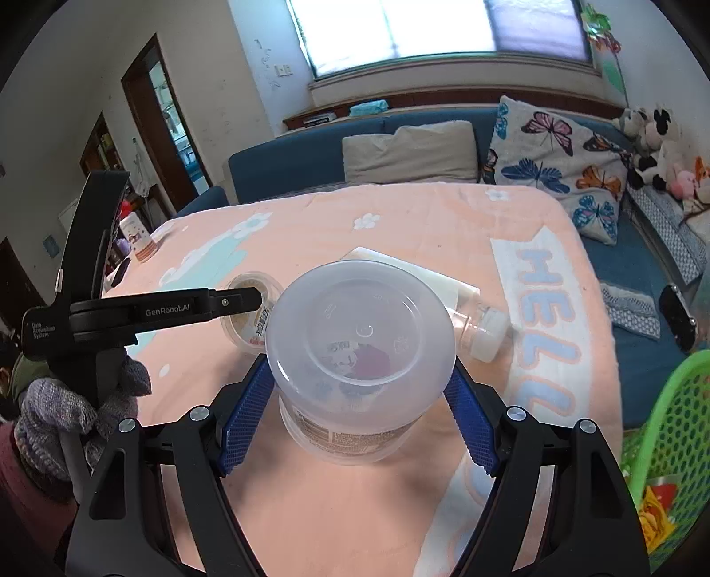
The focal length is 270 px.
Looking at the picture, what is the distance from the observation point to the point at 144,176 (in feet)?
6.399

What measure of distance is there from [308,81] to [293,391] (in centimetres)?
221.3

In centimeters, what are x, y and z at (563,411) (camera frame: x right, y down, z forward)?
(14.8, 9.0, 13.9)

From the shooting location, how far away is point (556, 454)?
0.185ft

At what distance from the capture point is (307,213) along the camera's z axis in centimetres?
47.5

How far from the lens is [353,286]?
4.28 inches

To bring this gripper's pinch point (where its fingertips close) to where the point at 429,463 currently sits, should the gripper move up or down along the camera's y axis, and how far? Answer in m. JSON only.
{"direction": "down", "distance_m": 0.080}

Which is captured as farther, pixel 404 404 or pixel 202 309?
pixel 202 309

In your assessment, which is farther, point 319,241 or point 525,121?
point 525,121

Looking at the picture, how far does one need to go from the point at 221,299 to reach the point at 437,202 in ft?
1.106

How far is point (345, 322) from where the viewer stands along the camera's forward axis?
100 mm

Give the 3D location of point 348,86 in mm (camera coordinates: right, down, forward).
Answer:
(-64, -1391, 1532)

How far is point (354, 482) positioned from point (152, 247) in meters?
0.772

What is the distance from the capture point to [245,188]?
5.001ft

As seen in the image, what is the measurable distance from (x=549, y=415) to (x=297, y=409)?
6.80 inches

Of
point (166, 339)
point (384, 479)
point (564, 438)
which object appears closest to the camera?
point (564, 438)

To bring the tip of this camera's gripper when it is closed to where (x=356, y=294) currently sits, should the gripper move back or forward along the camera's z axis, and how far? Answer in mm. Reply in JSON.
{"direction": "back", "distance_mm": 22}

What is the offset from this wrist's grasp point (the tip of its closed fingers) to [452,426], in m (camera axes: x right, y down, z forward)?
(0.064, 0.060, 0.033)

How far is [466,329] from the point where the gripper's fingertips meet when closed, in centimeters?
9.5

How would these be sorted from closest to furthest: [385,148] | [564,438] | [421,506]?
1. [564,438]
2. [421,506]
3. [385,148]

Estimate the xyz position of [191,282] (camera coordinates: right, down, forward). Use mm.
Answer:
(-287, -7, 411)

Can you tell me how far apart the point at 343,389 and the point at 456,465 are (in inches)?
4.79

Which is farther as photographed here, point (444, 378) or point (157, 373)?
point (157, 373)

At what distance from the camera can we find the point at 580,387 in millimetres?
145

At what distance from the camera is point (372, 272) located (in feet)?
0.374

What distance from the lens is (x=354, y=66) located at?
4.877ft

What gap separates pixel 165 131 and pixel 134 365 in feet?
9.742
